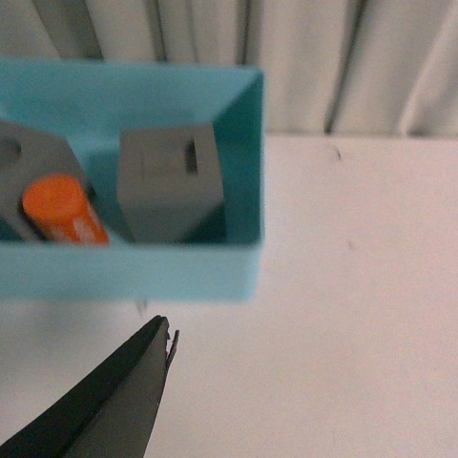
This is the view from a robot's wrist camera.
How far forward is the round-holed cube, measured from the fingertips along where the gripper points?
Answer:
0.239 m
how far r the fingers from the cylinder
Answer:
0.287 m
